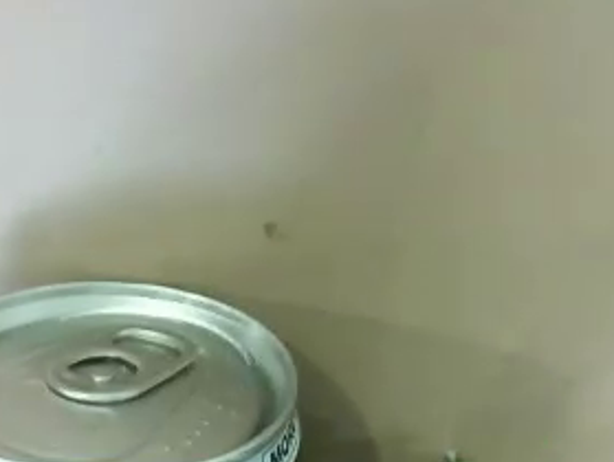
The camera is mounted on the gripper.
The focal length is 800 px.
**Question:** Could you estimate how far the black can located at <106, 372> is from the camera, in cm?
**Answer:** Around 11.0 cm

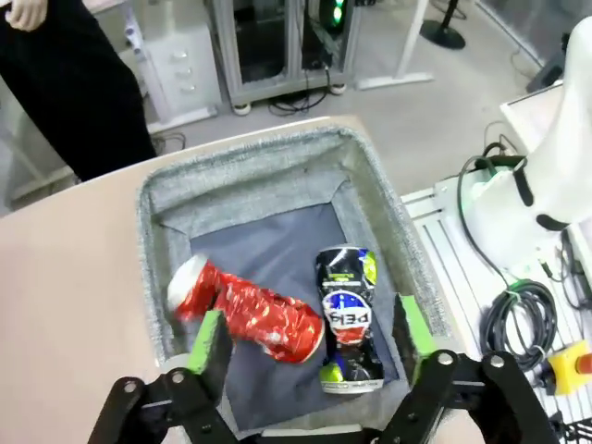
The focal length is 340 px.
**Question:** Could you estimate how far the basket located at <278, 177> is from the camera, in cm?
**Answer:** Around 34.3 cm

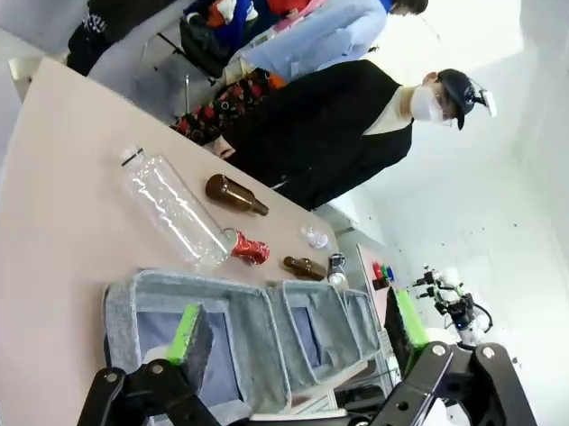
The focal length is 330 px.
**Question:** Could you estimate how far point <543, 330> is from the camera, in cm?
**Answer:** Around 231.1 cm

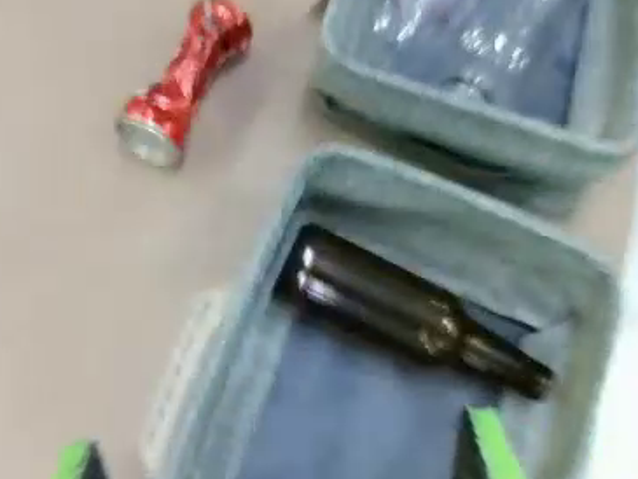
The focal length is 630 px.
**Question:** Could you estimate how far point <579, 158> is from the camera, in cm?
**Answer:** Around 37.9 cm

